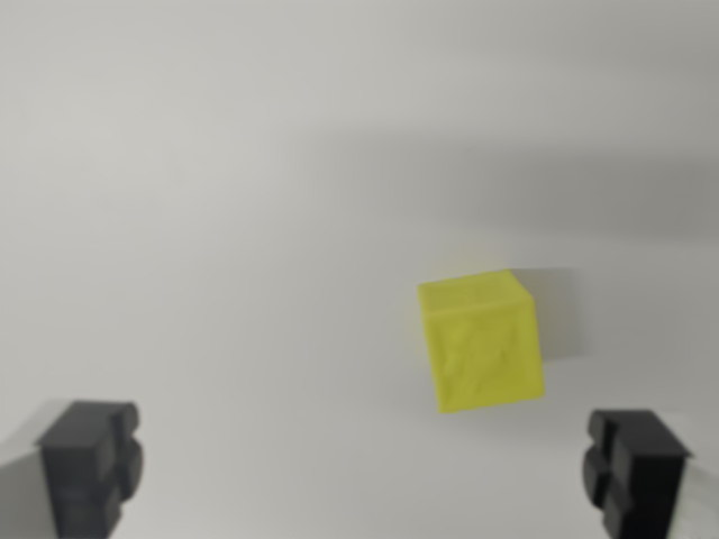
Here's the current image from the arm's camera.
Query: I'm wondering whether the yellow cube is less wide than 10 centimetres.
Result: yes
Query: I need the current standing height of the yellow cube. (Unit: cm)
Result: 5 centimetres
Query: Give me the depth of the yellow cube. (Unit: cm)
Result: 28 centimetres
